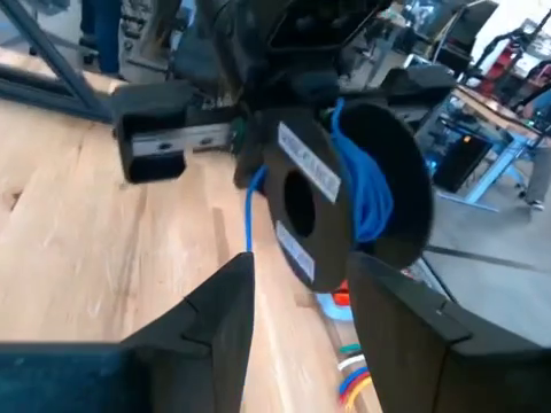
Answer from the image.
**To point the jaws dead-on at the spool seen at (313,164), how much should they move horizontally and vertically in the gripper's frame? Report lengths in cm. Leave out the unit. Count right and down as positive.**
[0.8, -2.0]

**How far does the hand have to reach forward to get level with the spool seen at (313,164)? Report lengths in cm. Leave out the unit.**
4.2

